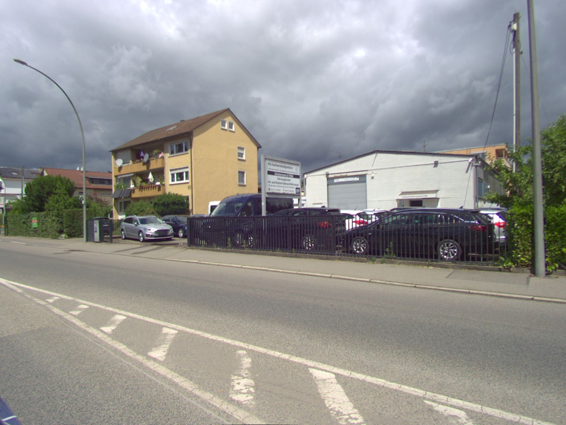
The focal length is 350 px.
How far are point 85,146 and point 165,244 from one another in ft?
27.9

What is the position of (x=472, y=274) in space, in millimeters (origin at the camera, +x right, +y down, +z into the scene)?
(4410, 1405, 8556)

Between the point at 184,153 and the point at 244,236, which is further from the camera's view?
the point at 184,153

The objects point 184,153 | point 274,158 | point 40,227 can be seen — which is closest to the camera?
point 274,158

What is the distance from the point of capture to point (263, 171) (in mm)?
13619

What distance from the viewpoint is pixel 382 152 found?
31622 millimetres

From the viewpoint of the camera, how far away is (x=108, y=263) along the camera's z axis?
1175 centimetres

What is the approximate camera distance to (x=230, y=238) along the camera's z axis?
45.6 feet

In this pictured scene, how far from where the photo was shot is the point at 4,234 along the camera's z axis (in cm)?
2970

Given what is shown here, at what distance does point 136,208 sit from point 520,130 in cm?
3226

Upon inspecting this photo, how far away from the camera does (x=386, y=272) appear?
9.16m

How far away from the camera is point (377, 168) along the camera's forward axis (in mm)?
31872

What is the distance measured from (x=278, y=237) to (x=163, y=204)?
2137 centimetres

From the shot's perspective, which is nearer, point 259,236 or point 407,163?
point 259,236

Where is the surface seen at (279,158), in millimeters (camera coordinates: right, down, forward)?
(-164, -2169, 14500)

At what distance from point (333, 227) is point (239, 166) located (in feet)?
92.7

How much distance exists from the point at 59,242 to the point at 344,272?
20536 mm

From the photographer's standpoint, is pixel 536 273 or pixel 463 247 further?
pixel 463 247

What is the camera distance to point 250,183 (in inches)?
1568

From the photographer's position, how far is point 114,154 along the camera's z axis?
4099 centimetres

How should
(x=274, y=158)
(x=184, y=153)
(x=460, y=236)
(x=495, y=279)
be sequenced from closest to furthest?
(x=495, y=279) → (x=460, y=236) → (x=274, y=158) → (x=184, y=153)

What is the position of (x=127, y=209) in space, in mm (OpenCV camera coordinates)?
(-16167, -303, 35601)

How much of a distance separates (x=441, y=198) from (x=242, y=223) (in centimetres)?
2085
